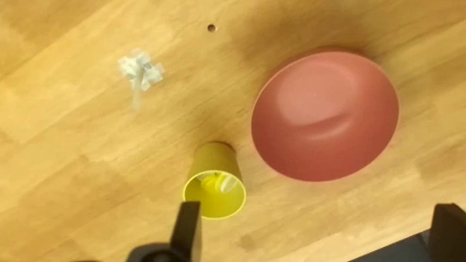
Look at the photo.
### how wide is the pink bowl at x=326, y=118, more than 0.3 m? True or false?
false

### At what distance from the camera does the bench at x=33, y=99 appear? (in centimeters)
53.9 cm or so.

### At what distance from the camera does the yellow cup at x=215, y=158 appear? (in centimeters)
About 53.1 cm.

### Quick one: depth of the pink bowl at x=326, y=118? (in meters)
Roughly 0.548 m.

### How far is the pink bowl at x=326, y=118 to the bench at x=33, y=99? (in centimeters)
Estimated: 36.9 cm.

